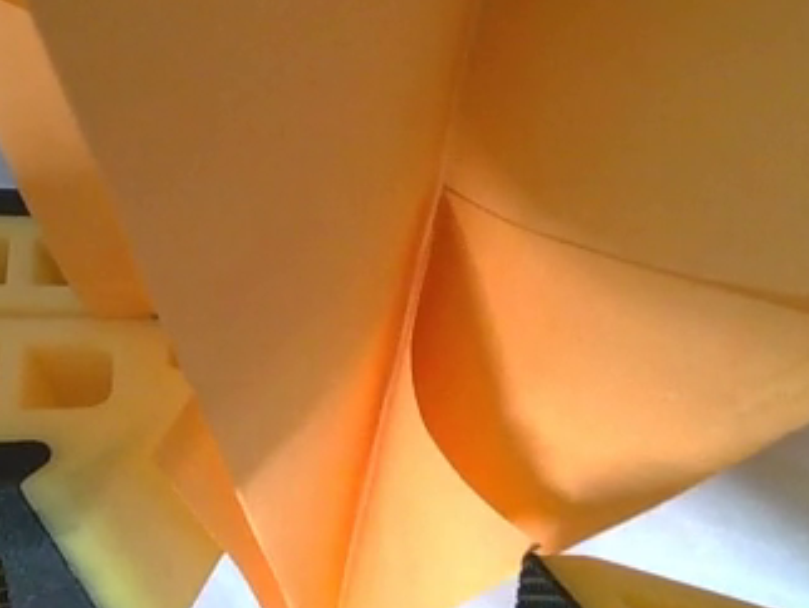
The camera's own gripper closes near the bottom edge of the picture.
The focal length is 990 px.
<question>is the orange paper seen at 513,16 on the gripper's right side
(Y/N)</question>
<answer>Y</answer>
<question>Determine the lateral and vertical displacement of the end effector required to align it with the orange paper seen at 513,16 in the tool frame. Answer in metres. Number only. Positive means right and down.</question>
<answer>[0.021, -0.052]</answer>
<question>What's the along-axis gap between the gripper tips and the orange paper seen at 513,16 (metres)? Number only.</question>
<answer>0.014</answer>
